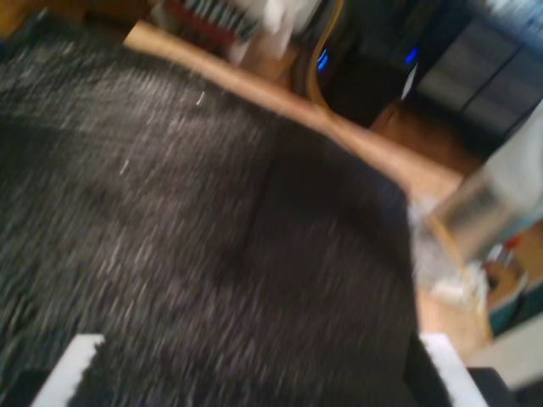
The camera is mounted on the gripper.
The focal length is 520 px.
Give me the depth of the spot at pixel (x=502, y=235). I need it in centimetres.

67.9 centimetres.

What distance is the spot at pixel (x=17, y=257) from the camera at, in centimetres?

40.4 centimetres.

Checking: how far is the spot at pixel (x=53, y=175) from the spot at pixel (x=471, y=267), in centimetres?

58.3 centimetres.

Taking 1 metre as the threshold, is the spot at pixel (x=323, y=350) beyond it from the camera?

Nope.

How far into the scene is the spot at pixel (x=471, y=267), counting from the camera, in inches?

30.0 inches.

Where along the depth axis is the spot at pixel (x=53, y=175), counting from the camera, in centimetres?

46.5 centimetres.

